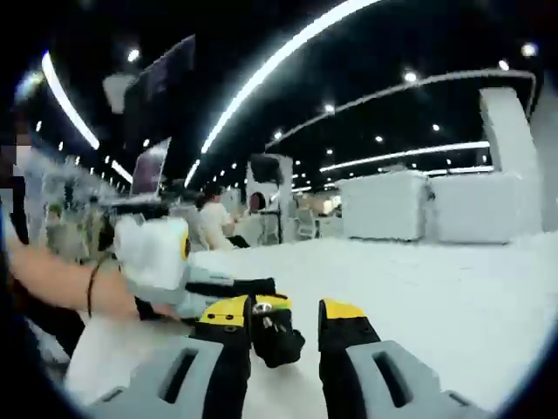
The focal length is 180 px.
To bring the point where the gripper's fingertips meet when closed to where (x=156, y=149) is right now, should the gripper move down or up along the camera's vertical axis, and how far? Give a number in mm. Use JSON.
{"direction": "up", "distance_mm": 333}

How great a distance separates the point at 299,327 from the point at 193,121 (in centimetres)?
392.6

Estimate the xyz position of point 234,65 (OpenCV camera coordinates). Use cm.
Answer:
(-73.2, -201.4, 188.1)

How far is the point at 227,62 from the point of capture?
1809 millimetres

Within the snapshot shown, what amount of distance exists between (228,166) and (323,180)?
107.96 inches

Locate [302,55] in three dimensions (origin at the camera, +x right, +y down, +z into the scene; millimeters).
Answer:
(206, -2100, 1830)

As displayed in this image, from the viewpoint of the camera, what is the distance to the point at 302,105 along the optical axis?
119.43 inches

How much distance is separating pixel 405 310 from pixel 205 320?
0.747 ft

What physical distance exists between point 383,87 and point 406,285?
320.5 centimetres

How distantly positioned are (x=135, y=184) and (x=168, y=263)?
855mm

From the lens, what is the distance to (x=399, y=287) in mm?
242

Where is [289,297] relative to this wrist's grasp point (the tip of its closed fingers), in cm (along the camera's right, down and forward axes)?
(-0.7, 7.9, 13.5)

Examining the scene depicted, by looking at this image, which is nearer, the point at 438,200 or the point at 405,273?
the point at 405,273

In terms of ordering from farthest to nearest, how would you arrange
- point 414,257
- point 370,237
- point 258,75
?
point 258,75
point 370,237
point 414,257

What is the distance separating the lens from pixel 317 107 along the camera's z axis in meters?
3.09

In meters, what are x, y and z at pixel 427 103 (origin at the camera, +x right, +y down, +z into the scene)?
(2.663, -2.024, 2.256)

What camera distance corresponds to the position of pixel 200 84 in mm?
2114

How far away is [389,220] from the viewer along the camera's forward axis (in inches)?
26.17

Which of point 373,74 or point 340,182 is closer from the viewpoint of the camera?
point 340,182

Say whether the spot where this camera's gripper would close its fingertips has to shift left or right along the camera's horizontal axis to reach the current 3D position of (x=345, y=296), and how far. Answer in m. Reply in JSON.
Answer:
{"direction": "right", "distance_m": 0.079}

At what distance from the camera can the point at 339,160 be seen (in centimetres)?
471.7

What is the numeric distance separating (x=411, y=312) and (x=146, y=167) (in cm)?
101.1

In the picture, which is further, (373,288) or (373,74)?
(373,74)

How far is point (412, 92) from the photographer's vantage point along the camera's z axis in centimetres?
214.5

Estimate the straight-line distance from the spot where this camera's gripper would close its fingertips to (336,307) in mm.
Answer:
43

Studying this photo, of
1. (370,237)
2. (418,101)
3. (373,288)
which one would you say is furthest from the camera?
(418,101)

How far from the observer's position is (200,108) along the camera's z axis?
2.71 meters
